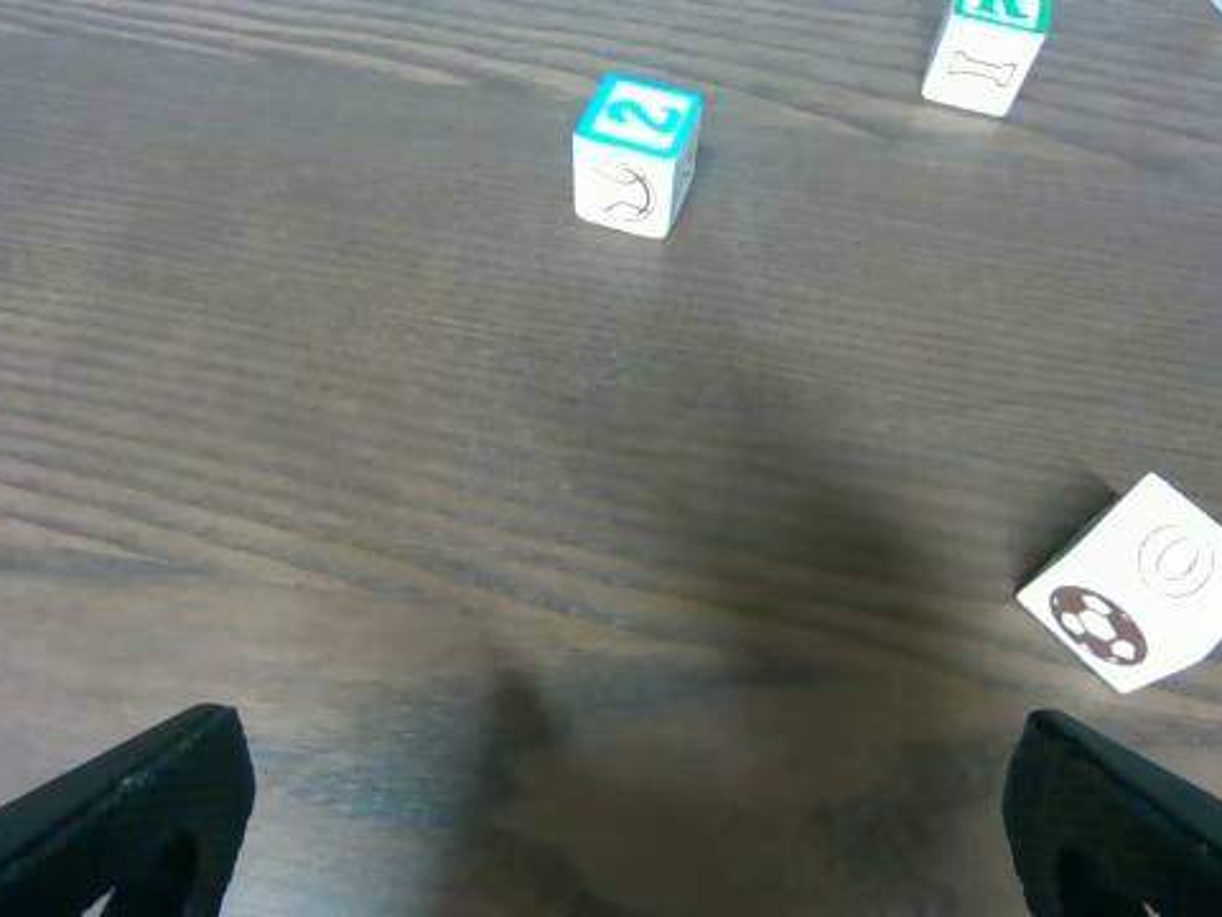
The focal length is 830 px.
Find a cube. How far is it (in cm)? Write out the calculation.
Location: (1151, 584)
Opposite edges: (1082, 655), (1215, 522)
Span in pixels = √((1215 - 1082)² + (655 - 522)²) = 188 px
Physical span ≈ 3.9 cm
Distance = focal length · physical span / span in pixels = 830 · 3.9 / 188 = 17.2 cm
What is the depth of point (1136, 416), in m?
0.220
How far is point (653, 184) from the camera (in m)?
0.227
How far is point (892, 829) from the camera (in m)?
0.170
